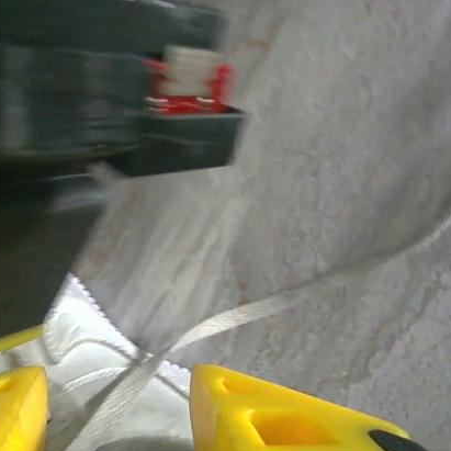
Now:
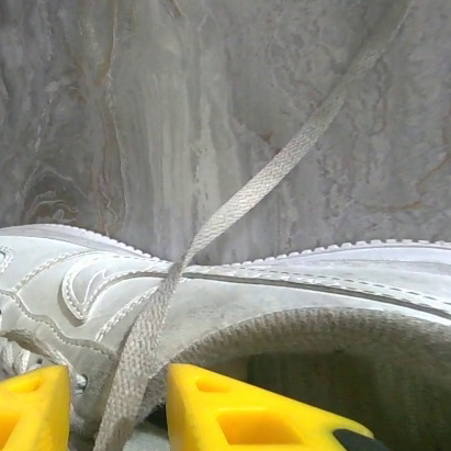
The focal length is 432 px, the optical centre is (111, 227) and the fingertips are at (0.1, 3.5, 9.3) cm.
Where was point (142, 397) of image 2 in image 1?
out of view
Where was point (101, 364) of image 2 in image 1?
[67, 413]
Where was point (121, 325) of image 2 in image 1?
[91, 386]
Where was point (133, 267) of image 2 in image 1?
[106, 336]
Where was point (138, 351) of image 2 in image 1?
[106, 420]
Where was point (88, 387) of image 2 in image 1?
[50, 426]
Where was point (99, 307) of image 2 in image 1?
[72, 358]
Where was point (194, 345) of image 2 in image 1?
[142, 436]
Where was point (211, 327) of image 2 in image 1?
[161, 429]
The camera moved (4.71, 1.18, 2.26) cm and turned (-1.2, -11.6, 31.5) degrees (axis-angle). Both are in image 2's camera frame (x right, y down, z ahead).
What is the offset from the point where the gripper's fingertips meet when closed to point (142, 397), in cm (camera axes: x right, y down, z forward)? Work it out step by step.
Match in image 1: out of view, so can't triangulate
Depth ~ 10.2 cm
Right of the camera = (x - centre x) * depth / focal length = (142 - 111) * 10.2 / 432 = 0.7 cm
Down from the camera = (y - centre y) * depth / focal length = (397 - 227) * 10.2 / 432 = 4.0 cm
Offset = (right, down, depth) - fingertips = (0.7, 4.0, 10.2) - (0.1, 3.5, 9.3) = (0.6, 0.5, 0.9) cm
Between the fingers? maybe
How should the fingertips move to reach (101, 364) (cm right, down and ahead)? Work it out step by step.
Match in image 1: (67, 413)
Lens distortion: small
Corrected for the turn = (67, 413) rotated by (1.2, 11.6, -31.5) degrees = (253, 379)
Shift in x = 253 - 101 = 152 px
Pixels from centre = 253 - 111 = 142 px
Depth = (focal length * move right - pixels from centre * move ahead) / shift = (432 * 4.71 - 142 * 2.26) / 152 = (2034.72 - 320.92) / 152 = 1713.8 / 152 = 11.3 cm
Right of the camera = (x - centre x) * depth / focal length = (101 - 111) * 11.3 / 432 = -0.3 cm
Down from the camera = (y - centre y) * depth / focal length = (364 - 227) * 11.3 / 432 = 3.6 cm
Offset = (right, down, depth) - fingertips = (-0.3, 3.6, 11.3) - (0.1, 3.5, 9.3) = (-0.4, 0.1, 2.0) cm
Between the fingers? no
